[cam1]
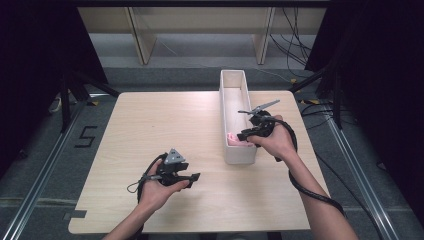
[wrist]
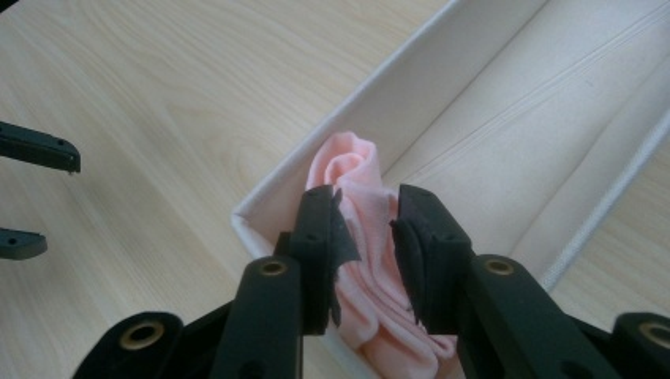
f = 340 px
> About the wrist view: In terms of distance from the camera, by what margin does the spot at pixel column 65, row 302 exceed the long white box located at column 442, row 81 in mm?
Roughly 36mm.
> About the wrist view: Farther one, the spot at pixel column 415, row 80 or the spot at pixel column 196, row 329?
The spot at pixel column 415, row 80.
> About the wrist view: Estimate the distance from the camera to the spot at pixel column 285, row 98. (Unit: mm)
Roughly 281mm.
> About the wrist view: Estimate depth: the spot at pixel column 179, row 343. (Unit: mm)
Roughly 57mm.
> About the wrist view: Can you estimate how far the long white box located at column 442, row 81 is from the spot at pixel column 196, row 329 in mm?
Roughly 192mm.
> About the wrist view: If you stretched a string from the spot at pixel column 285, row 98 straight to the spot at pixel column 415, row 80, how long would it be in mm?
Roughly 133mm.
